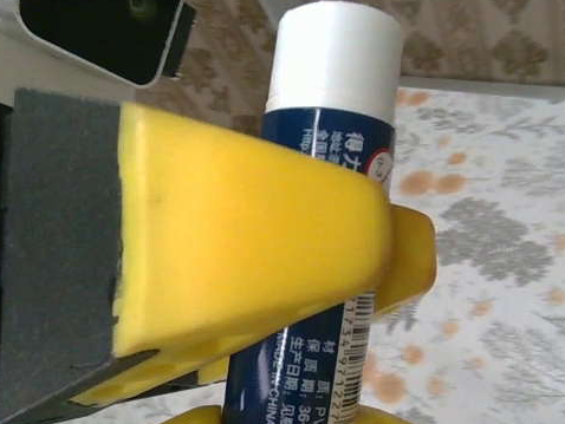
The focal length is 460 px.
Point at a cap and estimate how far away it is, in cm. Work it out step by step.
Position in the image: (337, 53)
Edge pixels: (276, 53), (398, 67)
Size in the image = √((398 - 276)² + (67 - 53)²) = 123 px
Physical size ≈ 2.1 cm
Distance = focal length · physical size / size in the image = 460 · 2.1 / 123 = 7.9 cm
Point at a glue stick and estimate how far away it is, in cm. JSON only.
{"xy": [293, 386], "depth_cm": 7.5}
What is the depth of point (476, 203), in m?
0.502
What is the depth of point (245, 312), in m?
0.060
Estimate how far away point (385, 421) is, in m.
0.083
